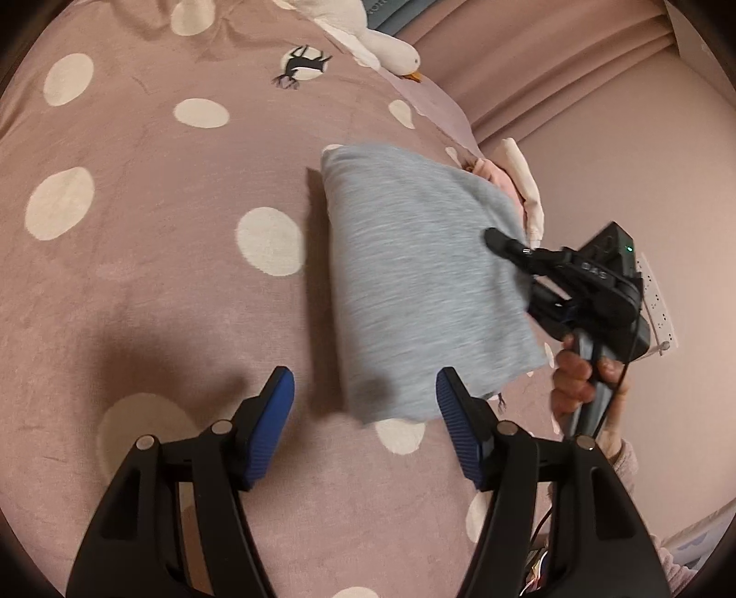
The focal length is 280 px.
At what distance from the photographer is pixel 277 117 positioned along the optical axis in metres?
0.27

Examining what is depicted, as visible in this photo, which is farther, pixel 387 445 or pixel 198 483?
pixel 387 445

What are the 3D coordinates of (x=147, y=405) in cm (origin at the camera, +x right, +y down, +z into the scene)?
(-11.4, 5.3, 10.5)

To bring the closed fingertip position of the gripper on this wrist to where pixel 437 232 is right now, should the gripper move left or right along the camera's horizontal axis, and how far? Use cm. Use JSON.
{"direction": "right", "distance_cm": 4.8}

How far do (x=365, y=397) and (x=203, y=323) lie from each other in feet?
0.35

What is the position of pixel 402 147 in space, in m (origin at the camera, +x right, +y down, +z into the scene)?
(0.054, -0.243, 0.393)

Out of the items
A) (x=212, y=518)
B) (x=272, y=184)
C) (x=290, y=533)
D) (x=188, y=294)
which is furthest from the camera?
(x=272, y=184)

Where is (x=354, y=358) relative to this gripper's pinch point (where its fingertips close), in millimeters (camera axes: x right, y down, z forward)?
(-7, -3, 30)

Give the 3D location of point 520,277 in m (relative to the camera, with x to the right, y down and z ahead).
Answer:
(0.110, -0.018, 0.182)

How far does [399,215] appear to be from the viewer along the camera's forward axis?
18.6 cm

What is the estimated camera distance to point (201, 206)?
6.82 inches

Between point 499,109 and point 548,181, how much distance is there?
42.5cm

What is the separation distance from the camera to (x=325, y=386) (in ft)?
0.60

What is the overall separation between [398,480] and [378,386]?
9.3 cm

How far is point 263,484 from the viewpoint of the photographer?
0.12m

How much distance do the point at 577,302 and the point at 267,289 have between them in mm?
209

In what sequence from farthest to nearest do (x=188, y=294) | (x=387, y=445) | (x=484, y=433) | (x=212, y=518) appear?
(x=387, y=445)
(x=188, y=294)
(x=484, y=433)
(x=212, y=518)

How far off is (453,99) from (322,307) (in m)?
1.25

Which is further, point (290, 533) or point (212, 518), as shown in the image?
point (290, 533)

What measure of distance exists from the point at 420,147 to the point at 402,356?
0.40 metres

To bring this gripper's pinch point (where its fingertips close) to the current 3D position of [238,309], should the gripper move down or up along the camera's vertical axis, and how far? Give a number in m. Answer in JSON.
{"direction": "up", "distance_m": 0.031}

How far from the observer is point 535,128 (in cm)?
107.9

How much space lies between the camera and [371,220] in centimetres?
18.2

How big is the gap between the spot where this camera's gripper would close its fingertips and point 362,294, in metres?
0.05

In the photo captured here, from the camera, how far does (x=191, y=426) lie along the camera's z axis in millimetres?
117

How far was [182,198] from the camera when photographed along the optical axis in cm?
16.3

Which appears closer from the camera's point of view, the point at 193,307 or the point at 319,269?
the point at 193,307
